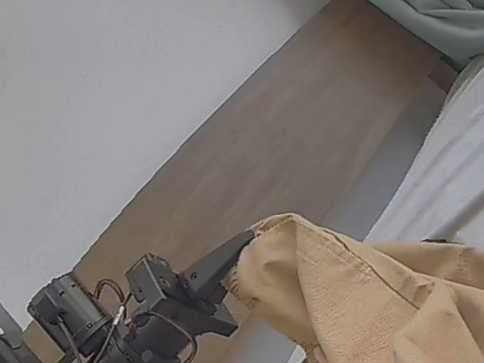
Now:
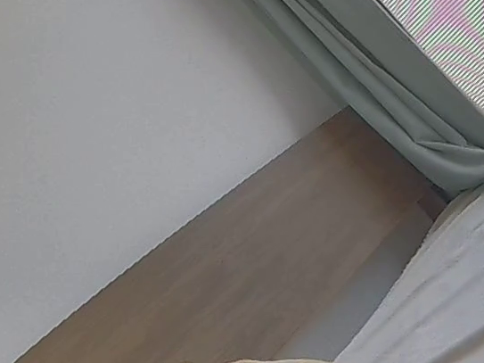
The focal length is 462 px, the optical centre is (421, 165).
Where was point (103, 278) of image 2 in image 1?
[128, 193]
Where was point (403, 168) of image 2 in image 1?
[410, 42]
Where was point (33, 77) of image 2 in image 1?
[22, 14]
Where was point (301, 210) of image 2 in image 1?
[314, 95]
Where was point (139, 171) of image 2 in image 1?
[145, 83]
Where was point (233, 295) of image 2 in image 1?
[259, 187]
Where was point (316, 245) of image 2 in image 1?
[334, 128]
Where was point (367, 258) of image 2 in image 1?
[386, 134]
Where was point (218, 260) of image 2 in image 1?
[239, 155]
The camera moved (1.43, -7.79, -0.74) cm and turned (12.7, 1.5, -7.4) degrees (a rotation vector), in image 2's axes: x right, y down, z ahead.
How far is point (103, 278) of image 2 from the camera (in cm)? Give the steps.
Match in image 1: (128, 193)
Lens distortion: too large to triangulate
Estimated depth ≈ 92.5 cm
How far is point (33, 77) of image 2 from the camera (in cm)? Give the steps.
Match in image 1: (22, 14)
Lens distortion: too large to triangulate
Estimated depth ≈ 100.7 cm
